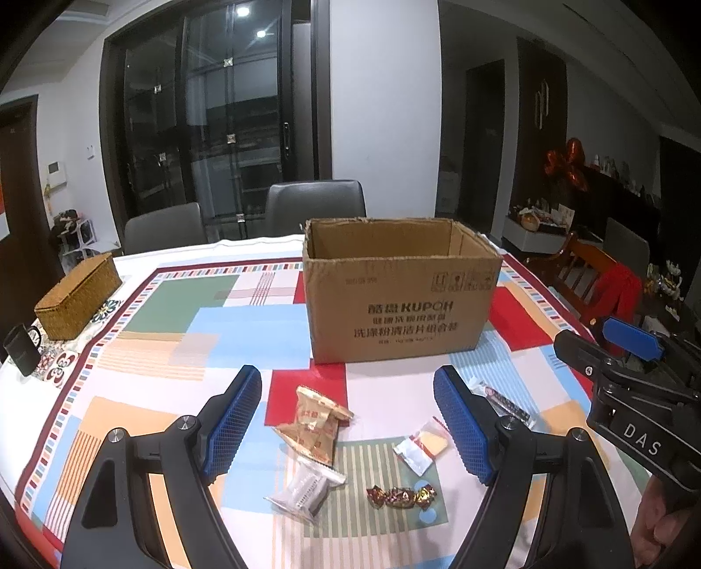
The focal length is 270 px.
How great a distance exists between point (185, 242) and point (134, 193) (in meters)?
1.27

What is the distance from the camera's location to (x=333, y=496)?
0.672ft

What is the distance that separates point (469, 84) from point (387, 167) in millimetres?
2650

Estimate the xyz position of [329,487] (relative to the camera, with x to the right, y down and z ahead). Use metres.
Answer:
(-0.017, 0.177, 0.206)

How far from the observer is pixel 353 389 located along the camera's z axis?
0.32 metres

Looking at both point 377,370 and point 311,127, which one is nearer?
point 377,370

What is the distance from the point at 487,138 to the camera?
2.36 meters

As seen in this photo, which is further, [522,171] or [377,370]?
[522,171]

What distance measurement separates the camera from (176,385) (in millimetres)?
306

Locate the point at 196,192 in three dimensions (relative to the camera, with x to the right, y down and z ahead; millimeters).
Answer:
(-955, -669, 1425)

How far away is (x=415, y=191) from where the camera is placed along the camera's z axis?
139.8 centimetres

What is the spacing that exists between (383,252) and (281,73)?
4.498ft

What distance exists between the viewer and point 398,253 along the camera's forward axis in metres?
0.42

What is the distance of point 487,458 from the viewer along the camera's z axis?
0.201 ft

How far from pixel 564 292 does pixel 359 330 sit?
2.717 ft

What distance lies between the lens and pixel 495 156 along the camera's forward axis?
2.30 metres

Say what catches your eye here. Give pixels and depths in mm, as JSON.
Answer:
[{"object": "bench", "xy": [175, 333], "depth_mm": 397}]

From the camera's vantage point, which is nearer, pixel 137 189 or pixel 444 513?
pixel 444 513
